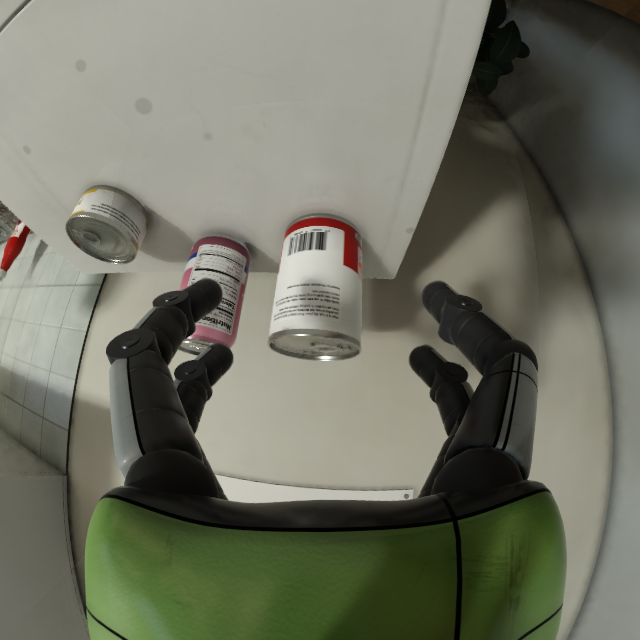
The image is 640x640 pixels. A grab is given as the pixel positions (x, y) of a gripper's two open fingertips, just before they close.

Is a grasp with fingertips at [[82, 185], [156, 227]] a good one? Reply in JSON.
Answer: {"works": true}

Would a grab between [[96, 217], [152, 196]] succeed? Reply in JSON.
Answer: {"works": false, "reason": "finger_hits_object"}

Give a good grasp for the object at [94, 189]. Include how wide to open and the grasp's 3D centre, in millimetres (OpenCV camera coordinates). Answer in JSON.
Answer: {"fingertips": [[80, 187], [153, 228]], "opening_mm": 90, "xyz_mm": [-193, -106, 202]}

